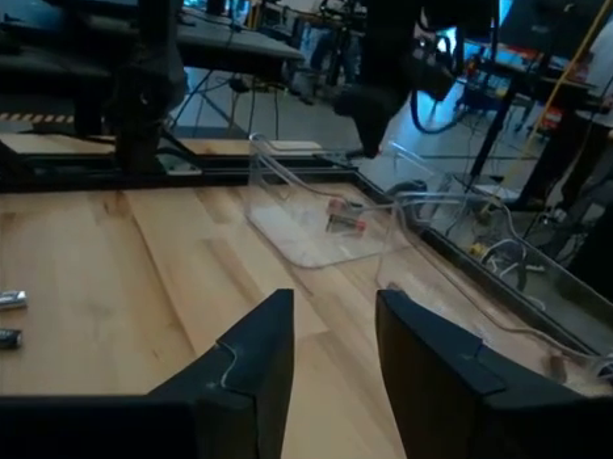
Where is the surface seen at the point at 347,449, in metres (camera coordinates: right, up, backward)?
(0.030, -0.164, -0.316)

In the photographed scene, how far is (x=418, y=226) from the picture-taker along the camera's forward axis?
25.04 inches

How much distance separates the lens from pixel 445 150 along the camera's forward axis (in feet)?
13.341

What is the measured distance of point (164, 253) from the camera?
46.4cm

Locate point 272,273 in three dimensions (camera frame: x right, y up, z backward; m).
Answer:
(-0.039, -0.050, -0.481)

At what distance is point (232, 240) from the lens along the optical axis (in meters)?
0.518

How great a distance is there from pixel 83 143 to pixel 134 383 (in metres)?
0.447

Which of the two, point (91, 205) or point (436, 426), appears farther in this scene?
point (91, 205)

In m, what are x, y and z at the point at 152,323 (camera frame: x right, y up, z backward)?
(-0.137, -0.084, -0.374)

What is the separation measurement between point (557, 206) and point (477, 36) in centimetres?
296.9

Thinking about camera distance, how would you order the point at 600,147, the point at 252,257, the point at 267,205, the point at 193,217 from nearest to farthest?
the point at 252,257 < the point at 193,217 < the point at 267,205 < the point at 600,147

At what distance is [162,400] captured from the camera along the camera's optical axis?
0.035 metres

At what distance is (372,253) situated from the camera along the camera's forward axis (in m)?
0.572

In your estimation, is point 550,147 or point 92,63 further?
point 550,147

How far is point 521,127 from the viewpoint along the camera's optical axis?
3.770 m

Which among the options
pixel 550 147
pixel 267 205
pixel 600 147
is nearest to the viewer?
pixel 267 205

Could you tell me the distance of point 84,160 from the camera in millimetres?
561

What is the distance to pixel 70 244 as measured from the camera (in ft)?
1.438

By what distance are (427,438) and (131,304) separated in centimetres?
36.2

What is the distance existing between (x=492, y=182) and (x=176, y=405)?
378.3cm

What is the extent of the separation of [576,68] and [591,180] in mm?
740

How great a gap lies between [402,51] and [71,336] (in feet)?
1.399

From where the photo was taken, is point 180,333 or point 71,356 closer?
point 71,356
